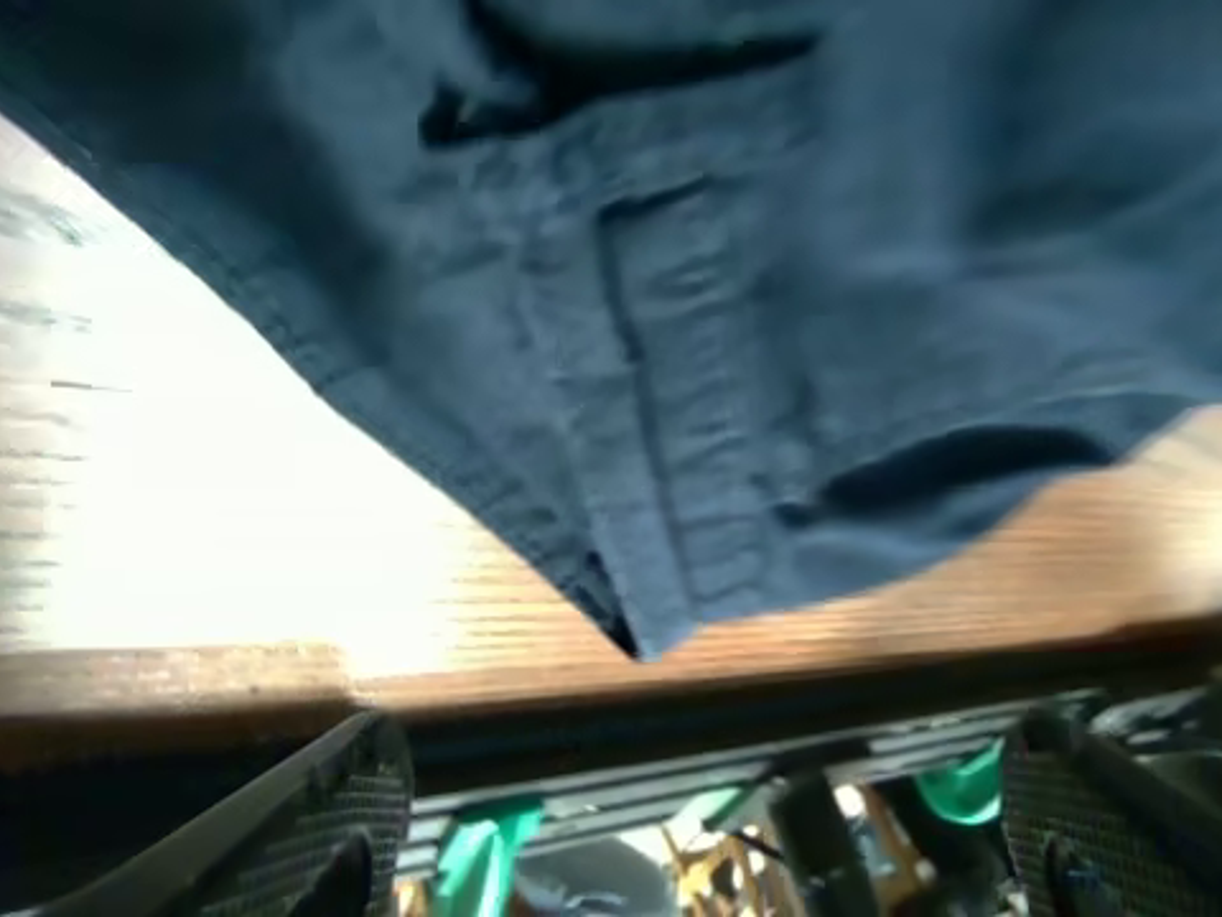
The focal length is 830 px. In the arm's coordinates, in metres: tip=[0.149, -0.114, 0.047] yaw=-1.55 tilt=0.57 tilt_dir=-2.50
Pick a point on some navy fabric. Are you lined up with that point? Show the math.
Navy fabric: at (749, 276)
Spot straight below the gripper: (574, 402)
Error right in the image ~ 0.028 m
Error up in the image ~ 0.015 m
Image right, in the arm's axes = (cos(yaw), sin(yaw)) = (cos(-1.55), sin(-1.55)) = (0.021, -1.000)
Image up, in the arm's axes = (-sin(yaw), cos(yaw)) = (1.000, 0.021)
Move = error right * image right + error up * image up = 0.028 * (0.021, -1.000) + 0.015 * (1.000, 0.021) = (0.016, -0.028) m
Goal = tip + move = (0.149, -0.114) + (0.016, -0.028) = (0.165, -0.142) m
Length of the move = sqrt(0.016**2 + (-0.028)**2) = 0.032 m
Lined up (within 0.02 m)? 0.032 >= 0.02, so no
